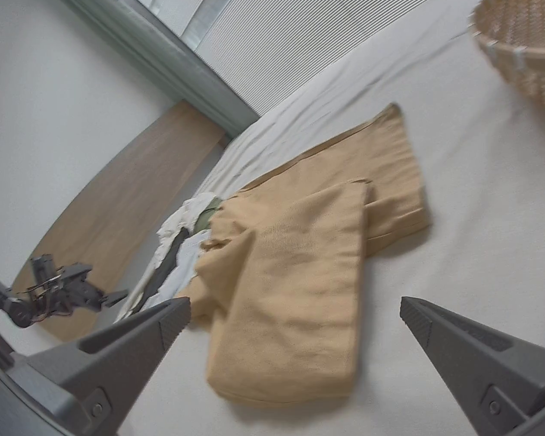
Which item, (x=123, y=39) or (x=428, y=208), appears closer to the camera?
(x=428, y=208)

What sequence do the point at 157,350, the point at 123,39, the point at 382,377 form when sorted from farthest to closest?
1. the point at 123,39
2. the point at 382,377
3. the point at 157,350

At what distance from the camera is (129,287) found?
94.0 cm

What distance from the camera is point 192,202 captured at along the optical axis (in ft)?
2.520

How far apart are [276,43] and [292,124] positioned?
81.1 cm

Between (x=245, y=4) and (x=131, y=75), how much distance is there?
88.8 centimetres

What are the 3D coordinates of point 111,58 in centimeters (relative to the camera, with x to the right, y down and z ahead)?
(-113.5, -102.9, 110.1)

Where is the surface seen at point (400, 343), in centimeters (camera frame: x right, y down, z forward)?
(8.4, 8.8, 12.9)

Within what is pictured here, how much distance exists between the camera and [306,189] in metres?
0.351

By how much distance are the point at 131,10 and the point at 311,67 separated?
4.039 ft

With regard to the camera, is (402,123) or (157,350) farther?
(402,123)

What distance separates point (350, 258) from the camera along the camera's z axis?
172mm

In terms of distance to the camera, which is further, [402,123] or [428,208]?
[402,123]

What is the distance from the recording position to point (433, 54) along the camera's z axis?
0.916ft

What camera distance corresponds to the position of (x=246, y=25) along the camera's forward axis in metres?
1.001

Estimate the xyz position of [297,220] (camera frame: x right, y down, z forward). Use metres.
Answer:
(0.023, 0.002, 0.204)

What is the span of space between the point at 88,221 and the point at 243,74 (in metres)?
1.217

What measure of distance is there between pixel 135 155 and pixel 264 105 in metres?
0.870

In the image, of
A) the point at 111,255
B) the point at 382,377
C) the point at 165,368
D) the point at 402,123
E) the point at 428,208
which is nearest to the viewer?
the point at 382,377

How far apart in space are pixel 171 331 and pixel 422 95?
1.255ft

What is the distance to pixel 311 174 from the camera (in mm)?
362

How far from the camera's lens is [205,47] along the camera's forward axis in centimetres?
118.2

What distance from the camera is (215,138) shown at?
4.750 feet
